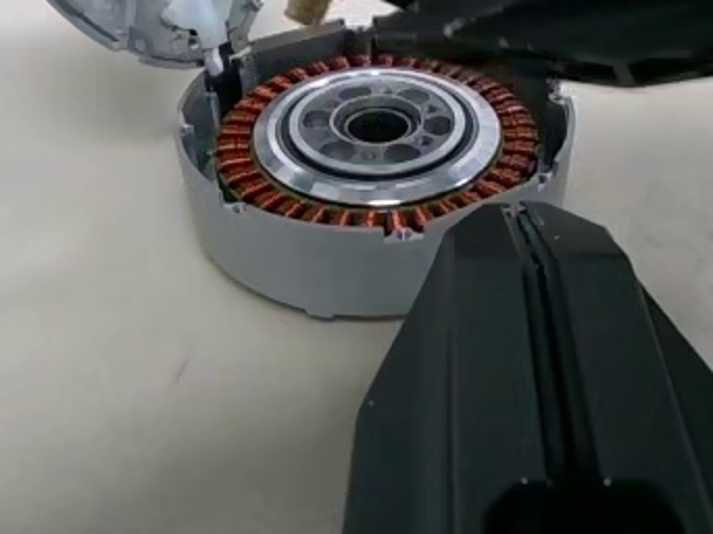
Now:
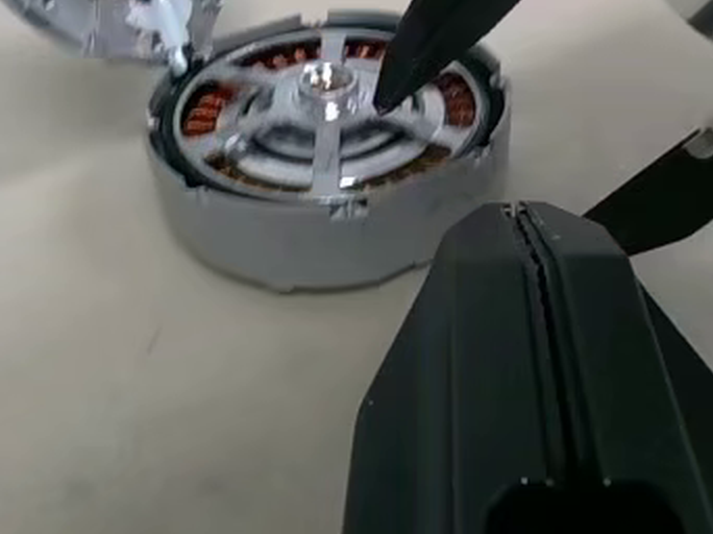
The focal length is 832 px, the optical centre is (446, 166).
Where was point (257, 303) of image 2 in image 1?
[293, 329]
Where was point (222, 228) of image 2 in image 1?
[259, 246]
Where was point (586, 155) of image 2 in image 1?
[644, 184]
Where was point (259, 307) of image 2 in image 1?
[295, 334]
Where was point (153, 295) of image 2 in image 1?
[179, 314]
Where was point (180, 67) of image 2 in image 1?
[216, 68]
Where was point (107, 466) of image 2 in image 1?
[127, 508]
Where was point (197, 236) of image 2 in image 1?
[230, 253]
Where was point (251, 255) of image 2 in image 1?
[289, 277]
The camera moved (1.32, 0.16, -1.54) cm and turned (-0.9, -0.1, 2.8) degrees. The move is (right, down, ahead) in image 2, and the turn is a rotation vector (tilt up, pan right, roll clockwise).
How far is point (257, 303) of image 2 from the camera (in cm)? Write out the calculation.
Same point in image 1: (293, 329)
Lens distortion: small
With the camera's turn undone = (293, 329) rotated by (0.9, 0.1, -2.8) degrees = (303, 323)
Parallax in x = 303 - 257 = 46 px
Pixels from centre = 303 - 446 = -143 px
Depth = (focal length * move right - pixels from centre * move ahead) / parallax = (832 * 1.32 - (-143) * (-1.54)) / 46 = (1098.24 - 220.22) / 46 = 878.02 / 46 = 19.1 cm
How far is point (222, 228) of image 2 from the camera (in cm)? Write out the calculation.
Same point in image 1: (259, 246)
Lens distortion: small
With the camera's turn undone = (259, 246) rotated by (0.9, 0.1, -2.8) degrees = (265, 242)
Parallax in x = 265 - 222 = 43 px
Pixels from centre = 265 - 446 = -181 px
Depth = (focal length * move right - pixels from centre * move ahead) / parallax = (832 * 1.32 - (-181) * (-1.54)) / 43 = (1098.24 - 278.74) / 43 = 819.5 / 43 = 19.1 cm
